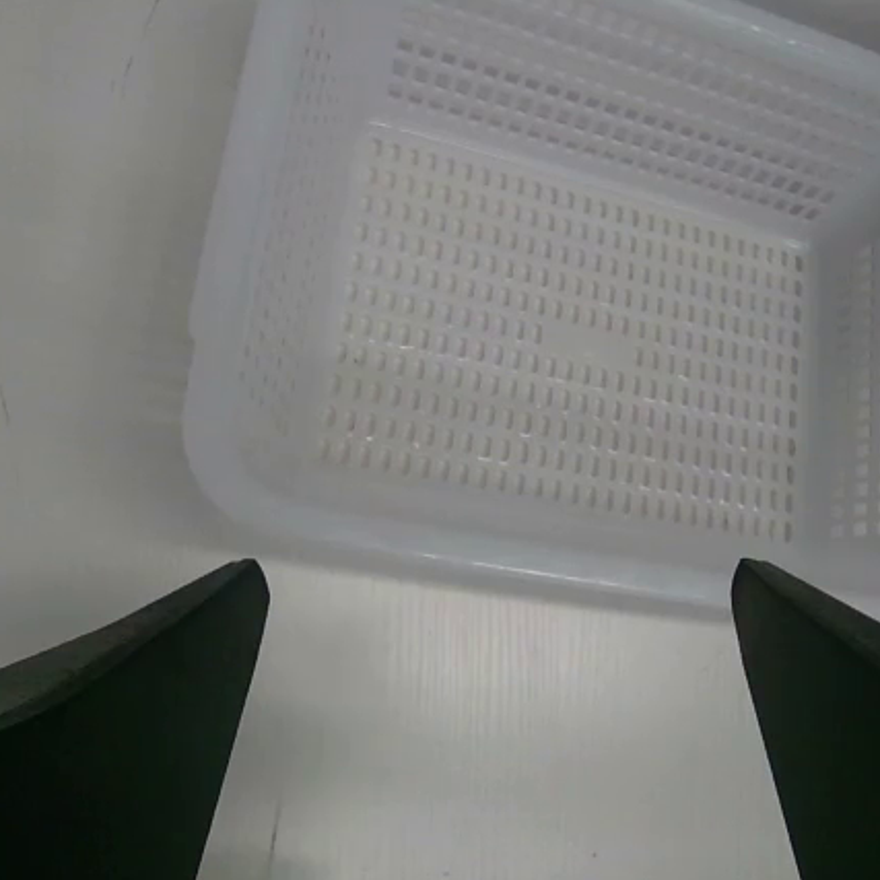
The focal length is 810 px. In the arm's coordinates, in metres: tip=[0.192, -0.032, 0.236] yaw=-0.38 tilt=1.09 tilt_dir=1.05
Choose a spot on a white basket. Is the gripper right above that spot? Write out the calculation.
White basket: at (608, 283)
Where the gripper would land: (372, 611)
Gap right in the picture ≈ 0.119 m
Gap up in the picture ≈ 0.172 m
Picture right, in the arm's axes = (cos(yaw), sin(yaw)) = (cos(-0.38), sin(-0.38)) = (0.929, -0.371)
Picture up, in the arm's axes = (-sin(yaw), cos(yaw)) = (0.371, 0.929)
Move = gap right × picture right + gap up × picture up = 0.119 × (0.929, -0.371) + 0.172 × (0.371, 0.929) = (0.174, 0.116) m
Target = tip + move = (0.192, -0.032) + (0.174, 0.116) = (0.366, 0.084) m
Length of the move = √(0.174² + 0.116²) = 0.209 m
Lined up (within 0.02 m)? 0.209 ≥ 0.02, so no
